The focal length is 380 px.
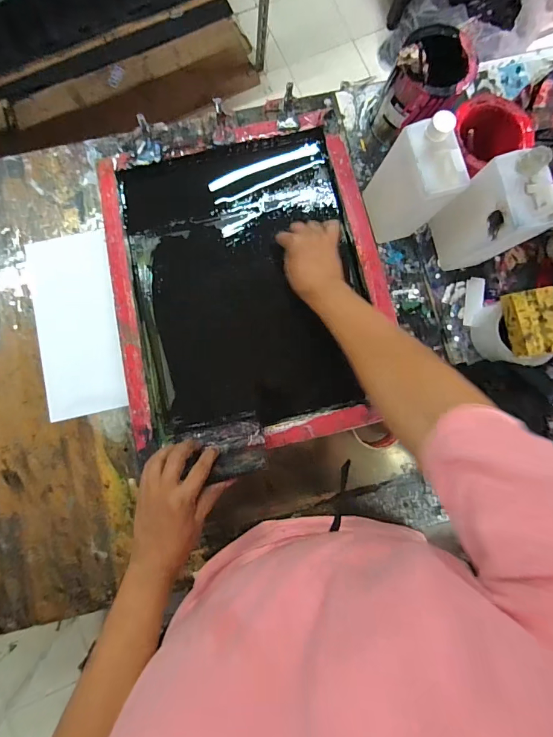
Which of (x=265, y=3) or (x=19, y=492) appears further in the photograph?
(x=265, y=3)

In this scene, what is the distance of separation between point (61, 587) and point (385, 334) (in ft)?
1.999

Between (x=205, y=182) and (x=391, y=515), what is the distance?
616mm

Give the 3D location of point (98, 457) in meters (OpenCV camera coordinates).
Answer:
(-0.284, 0.132, 0.615)

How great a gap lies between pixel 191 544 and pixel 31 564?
1.056 ft

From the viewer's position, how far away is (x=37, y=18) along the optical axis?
0.944 m

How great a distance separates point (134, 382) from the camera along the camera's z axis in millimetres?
555

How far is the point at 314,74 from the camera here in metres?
1.475

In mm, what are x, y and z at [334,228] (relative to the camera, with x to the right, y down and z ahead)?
(86, -217, 552)

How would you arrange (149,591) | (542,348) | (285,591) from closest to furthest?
(285,591)
(149,591)
(542,348)

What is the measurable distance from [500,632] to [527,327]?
18.00 inches

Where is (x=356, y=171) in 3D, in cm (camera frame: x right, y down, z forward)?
(13.8, -35.1, 62.8)

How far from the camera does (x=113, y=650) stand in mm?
410

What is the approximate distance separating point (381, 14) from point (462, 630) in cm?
209.1

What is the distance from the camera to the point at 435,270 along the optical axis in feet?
2.058

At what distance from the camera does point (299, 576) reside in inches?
14.39

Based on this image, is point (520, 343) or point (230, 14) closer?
point (520, 343)

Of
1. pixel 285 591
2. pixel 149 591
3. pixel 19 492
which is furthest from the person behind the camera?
pixel 19 492

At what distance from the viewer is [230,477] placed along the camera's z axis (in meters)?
0.498

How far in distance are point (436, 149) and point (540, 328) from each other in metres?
0.294

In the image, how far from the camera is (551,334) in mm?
552

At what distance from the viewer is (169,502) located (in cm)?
45.9

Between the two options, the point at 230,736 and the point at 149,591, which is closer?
the point at 230,736
